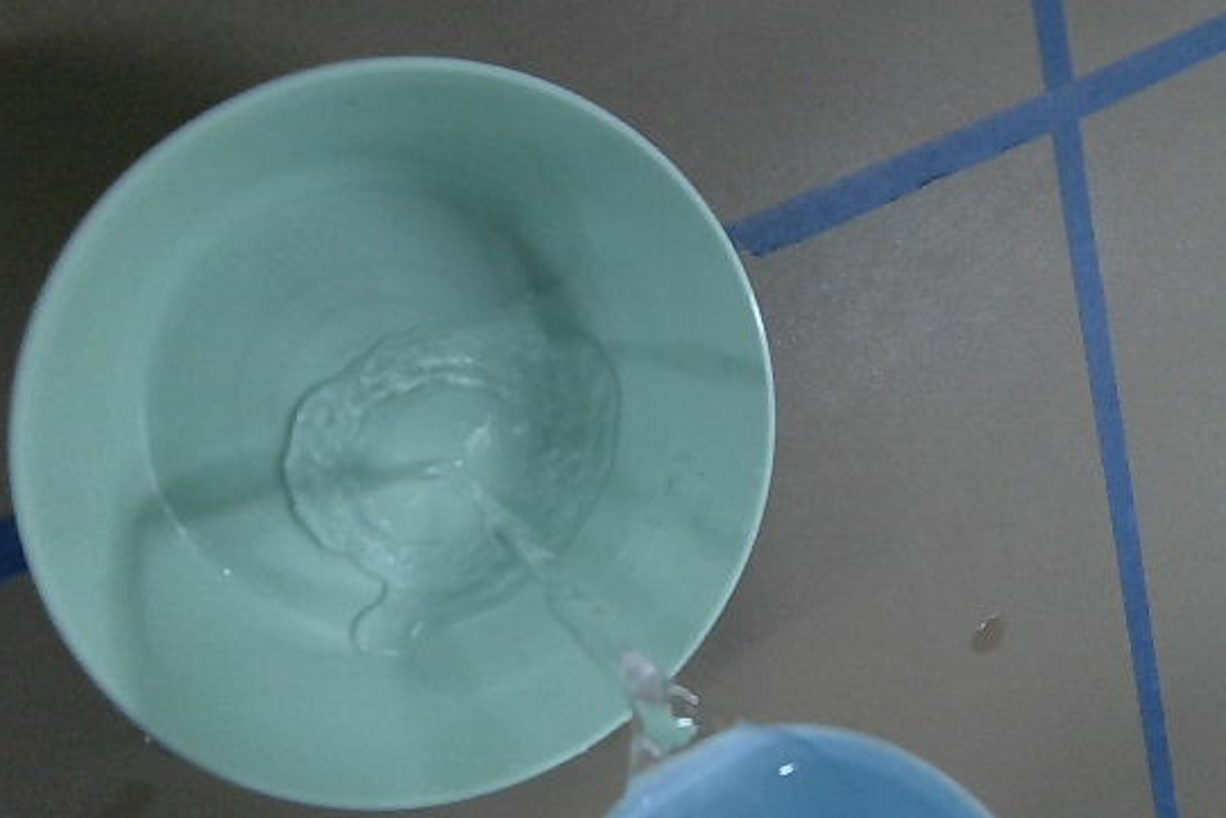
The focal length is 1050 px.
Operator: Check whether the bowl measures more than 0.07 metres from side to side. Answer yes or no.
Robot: Yes.
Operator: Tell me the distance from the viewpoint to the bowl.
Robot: 0.177 metres.
